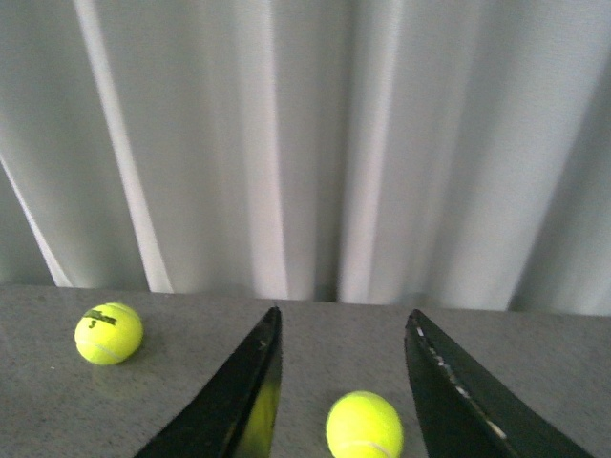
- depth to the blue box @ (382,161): Not found
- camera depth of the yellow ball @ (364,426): 315 mm
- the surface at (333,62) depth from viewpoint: 397 mm
